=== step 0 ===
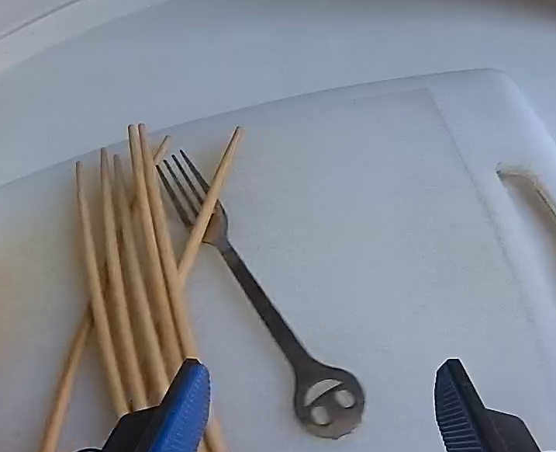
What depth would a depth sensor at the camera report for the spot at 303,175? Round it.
Around 27 centimeters.
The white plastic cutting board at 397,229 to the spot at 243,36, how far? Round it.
approx 25 centimeters
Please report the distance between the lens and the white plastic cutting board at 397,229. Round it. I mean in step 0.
23 centimeters or so.
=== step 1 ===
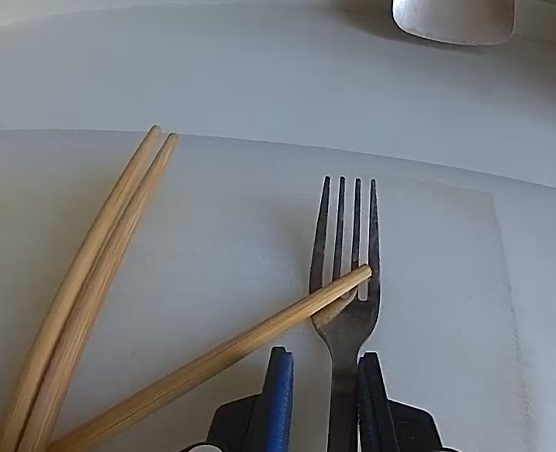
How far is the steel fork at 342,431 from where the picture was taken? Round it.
About 12 centimeters.
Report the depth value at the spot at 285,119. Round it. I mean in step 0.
I'd say 30 centimeters.
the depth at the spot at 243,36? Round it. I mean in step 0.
Looks like 39 centimeters.
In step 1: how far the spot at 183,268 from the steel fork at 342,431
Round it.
Estimated: 8 centimeters.
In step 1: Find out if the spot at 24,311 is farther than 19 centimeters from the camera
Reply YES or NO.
NO.
